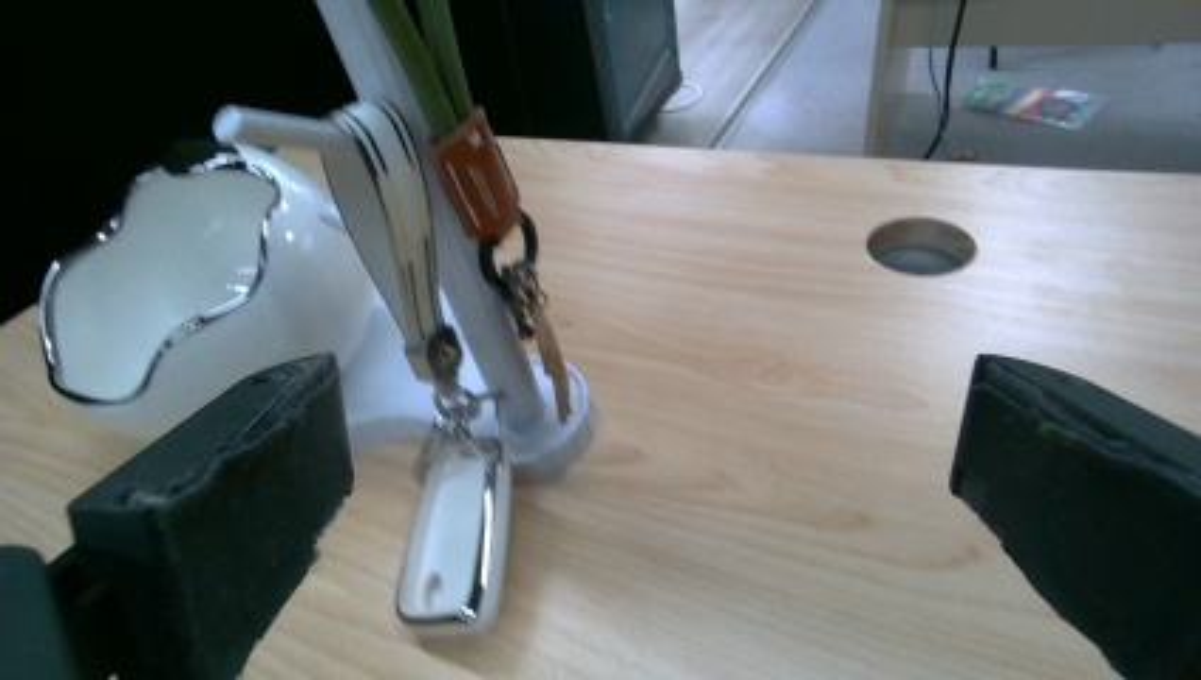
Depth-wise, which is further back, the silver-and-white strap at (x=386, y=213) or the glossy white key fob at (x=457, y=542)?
glossy white key fob
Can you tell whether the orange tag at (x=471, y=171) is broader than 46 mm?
no
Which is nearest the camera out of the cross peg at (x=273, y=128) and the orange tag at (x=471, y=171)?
cross peg
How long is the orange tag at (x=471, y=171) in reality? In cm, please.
3.3
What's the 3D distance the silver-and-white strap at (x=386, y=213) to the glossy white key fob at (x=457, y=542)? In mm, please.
107
